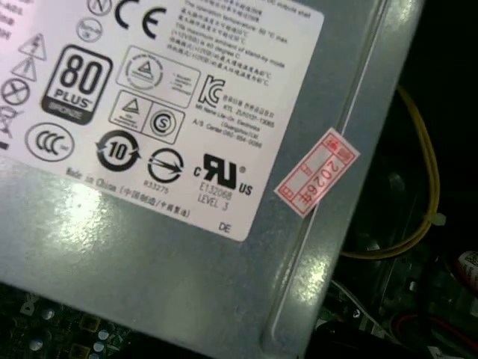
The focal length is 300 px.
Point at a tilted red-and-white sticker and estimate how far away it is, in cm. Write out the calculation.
Pixel: (317, 180)
Edge pixels: (288, 204), (345, 141)
Apparent span = sqrt((345 - 288)^2 + (204 - 141)^2) = 85 px
Actual span ≈ 1.5 cm
Depth = focal length * actual span / apparent span = 300 * 1.5 / 85 = 5.3 cm
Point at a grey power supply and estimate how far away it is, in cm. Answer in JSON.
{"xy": [225, 262], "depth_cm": 4.9}
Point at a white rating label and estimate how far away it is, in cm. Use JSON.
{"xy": [150, 112], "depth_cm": 5.0}
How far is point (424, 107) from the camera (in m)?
0.138
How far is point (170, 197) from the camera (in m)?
0.049
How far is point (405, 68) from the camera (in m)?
0.115
